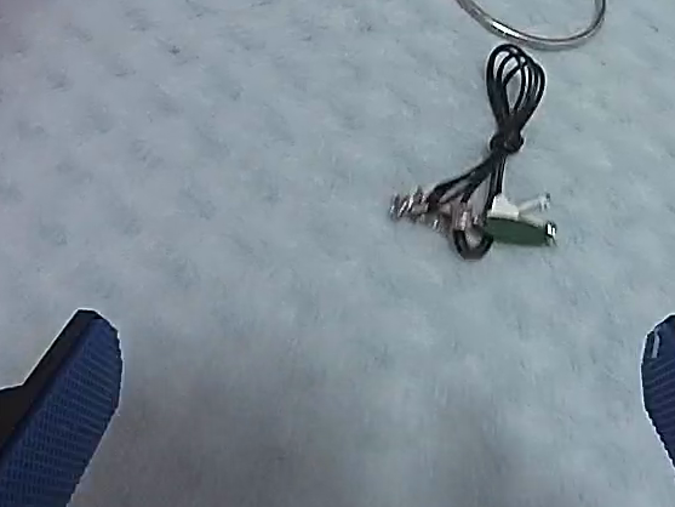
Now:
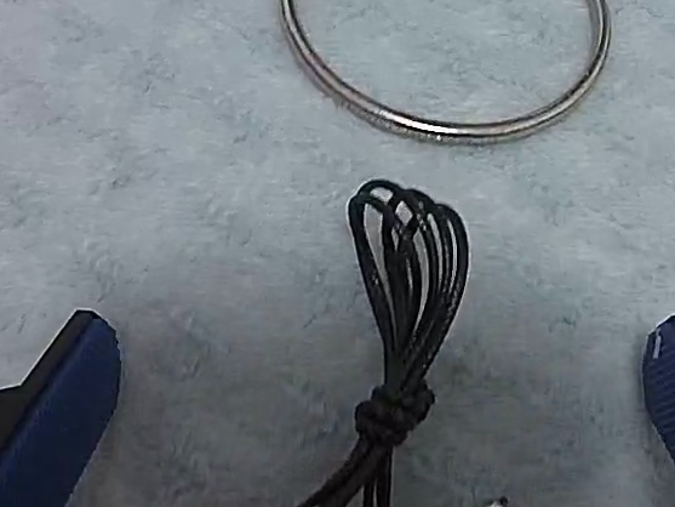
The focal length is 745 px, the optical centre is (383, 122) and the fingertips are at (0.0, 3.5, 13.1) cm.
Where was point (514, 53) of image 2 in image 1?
[555, 8]
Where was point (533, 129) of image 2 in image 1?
[563, 47]
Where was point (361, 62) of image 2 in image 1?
out of view
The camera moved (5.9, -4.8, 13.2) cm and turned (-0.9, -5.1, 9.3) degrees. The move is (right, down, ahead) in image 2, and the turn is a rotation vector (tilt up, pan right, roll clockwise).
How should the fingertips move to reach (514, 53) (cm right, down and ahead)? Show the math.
Match in image 1: (555, 8)
Lens distortion: small
With the camera's turn undone = (555, 8) rotated by (0.9, 5.1, -9.3) degrees = (604, -39)
Shift in y = -39 − 53 = -92 px
Pixels from centre = -39 − 122 = -161 px
Depth = (focal length × move down − pixels from centre × move ahead) ÷ shift = (745 × (-4.8) − (-161) × 13.2) ÷ (-92) = (-3576 − (-2125.2)) ÷ (-92) = -1450.8 ÷ (-92) = 15.8 cm
Right of the camera = (x − centre x) × depth ÷ focal length = (514 − 383) × 15.8 ÷ 745 = 2.8 cm
Down from the camera = (y − centre y) × depth ÷ focal length = (53 − 122) × 15.8 ÷ 745 = -1.5 cm
From the fingertips = (right, down, depth) − fingertips = (2.8, -1.5, 15.8) − (0.0, 3.5, 13.1) = (2.8, -5.0, 2.7) cm
Between the fingers? no
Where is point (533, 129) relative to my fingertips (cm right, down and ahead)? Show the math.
Match in image 1: (563, 47)
Lens distortion: small
With the camera's turn undone = (563, 47) rotated by (0.9, 5.1, -9.3) degrees = (619, -1)
Shift in y = -1 − 129 = -130 px
Pixels from centre = -1 − 122 = -123 px
Depth = (focal length × move down − pixels from centre × move ahead) ÷ shift = (745 × (-4.8) − (-123) × 13.2) ÷ (-130) = (-3576 − (-1623.6)) ÷ (-130) = -1952.4 ÷ (-130) = 15.0 cm
Right of the camera = (x − centre x) × depth ÷ focal length = (533 − 383) × 15.0 ÷ 745 = 3.0 cm
Down from the camera = (y − centre y) × depth ÷ focal length = (129 − 122) × 15.0 ÷ 745 = 0.1 cm
From the fingertips = (right, down, depth) − fingertips = (3.0, 0.1, 15.0) − (0.0, 3.5, 13.1) = (3.0, -3.4, 1.9) cm
Between the fingers? no
